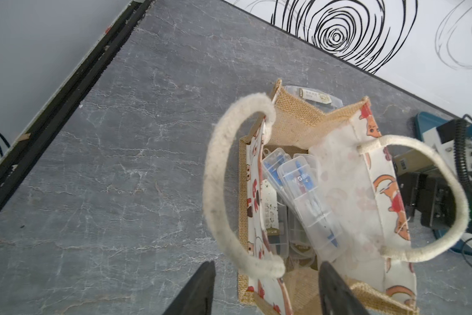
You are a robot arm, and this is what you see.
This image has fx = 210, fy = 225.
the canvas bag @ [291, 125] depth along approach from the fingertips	194 millimeters
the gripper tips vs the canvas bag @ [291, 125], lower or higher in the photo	Lower
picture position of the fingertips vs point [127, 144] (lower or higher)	Lower
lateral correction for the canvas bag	Right
